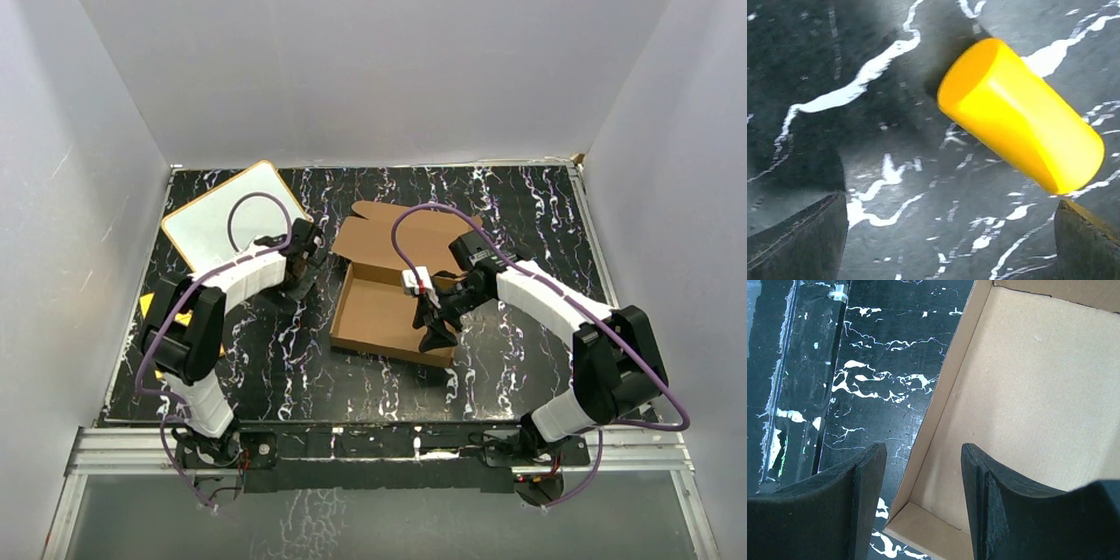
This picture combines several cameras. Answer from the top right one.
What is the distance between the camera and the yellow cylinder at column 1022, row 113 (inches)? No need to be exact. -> 5
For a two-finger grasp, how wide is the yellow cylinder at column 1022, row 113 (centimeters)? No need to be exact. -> 3
